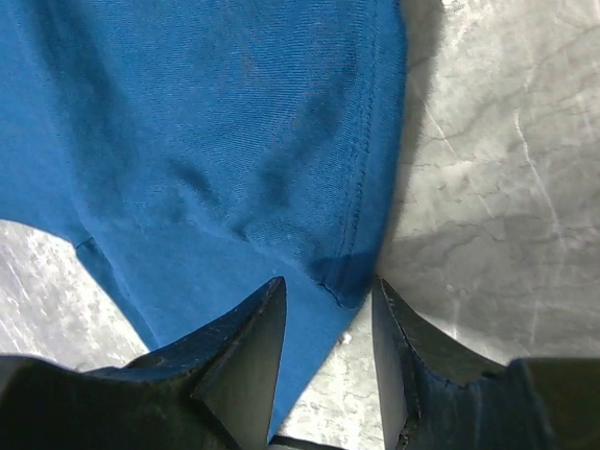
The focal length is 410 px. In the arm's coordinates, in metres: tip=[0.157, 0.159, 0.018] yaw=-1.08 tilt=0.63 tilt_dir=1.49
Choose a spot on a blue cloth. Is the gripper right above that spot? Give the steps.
Blue cloth: at (202, 136)
Where the gripper would land: (335, 281)
Error right in the picture: about -0.060 m
Error up in the picture: about 0.045 m
Picture right, in the arm's axes = (cos(yaw), sin(yaw)) = (cos(-1.08), sin(-1.08)) = (0.471, -0.882)
Picture up, in the arm's axes = (-sin(yaw), cos(yaw)) = (0.882, 0.471)
Move = error right * picture right + error up * picture up = -0.060 * (0.471, -0.882) + 0.045 * (0.882, 0.471) = (0.011, 0.074) m
New position = tip + move = (0.157, 0.159) + (0.011, 0.074) = (0.168, 0.233) m
Length of the move = sqrt(0.011^2 + 0.074^2) = 0.075 m
Lined up (within 0.02 m)? 0.075 >= 0.02, so no
